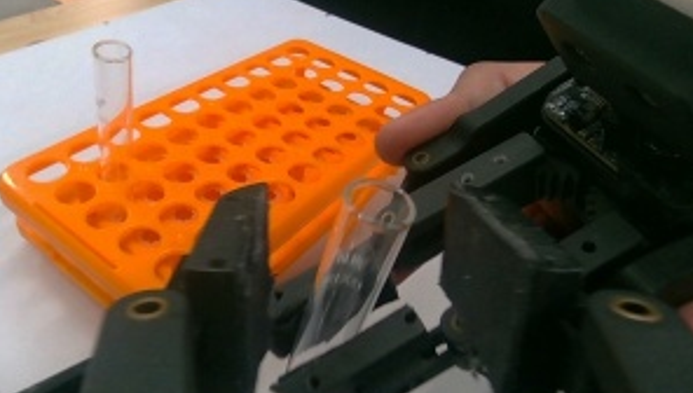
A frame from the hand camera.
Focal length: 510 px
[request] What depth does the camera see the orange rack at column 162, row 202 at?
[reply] The camera is 229 mm from the orange rack at column 162, row 202.
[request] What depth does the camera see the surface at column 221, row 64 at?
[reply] The camera is 441 mm from the surface at column 221, row 64.
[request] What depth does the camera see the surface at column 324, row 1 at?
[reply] The camera is 1326 mm from the surface at column 324, row 1.
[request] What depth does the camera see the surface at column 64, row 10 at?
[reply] The camera is 518 mm from the surface at column 64, row 10.
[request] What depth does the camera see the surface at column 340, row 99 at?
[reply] The camera is 331 mm from the surface at column 340, row 99.
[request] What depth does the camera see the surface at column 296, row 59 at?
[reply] The camera is 363 mm from the surface at column 296, row 59.
